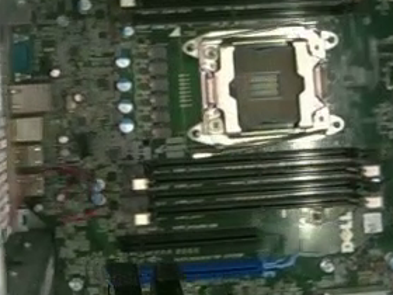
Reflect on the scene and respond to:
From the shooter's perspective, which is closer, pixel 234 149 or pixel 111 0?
pixel 111 0

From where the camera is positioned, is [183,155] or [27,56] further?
[183,155]

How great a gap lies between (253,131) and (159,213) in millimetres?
81

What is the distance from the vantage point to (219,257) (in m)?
0.377

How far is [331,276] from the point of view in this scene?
0.391m

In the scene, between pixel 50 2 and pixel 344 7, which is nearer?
pixel 50 2

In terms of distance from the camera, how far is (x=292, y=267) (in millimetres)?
386

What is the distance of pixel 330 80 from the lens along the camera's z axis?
14.86 inches

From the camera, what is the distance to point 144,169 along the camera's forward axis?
13.65 inches

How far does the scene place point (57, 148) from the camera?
1.149 ft

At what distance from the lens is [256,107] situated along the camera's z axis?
369 millimetres

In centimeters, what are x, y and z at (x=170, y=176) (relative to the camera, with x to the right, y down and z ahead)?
(-1.7, 1.8, 36.3)

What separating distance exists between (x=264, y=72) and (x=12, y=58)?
164 mm

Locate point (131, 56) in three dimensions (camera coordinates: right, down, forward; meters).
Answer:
(-0.042, -0.059, 0.353)

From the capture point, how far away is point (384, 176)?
39.1 cm

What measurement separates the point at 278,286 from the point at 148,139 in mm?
129

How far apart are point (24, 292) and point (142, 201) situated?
10.8 centimetres

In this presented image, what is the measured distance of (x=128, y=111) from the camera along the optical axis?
351 mm

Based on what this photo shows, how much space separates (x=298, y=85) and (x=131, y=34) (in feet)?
0.375

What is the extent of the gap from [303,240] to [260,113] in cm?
8.9

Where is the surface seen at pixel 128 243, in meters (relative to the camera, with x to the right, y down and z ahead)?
(-0.045, 0.062, 0.364)
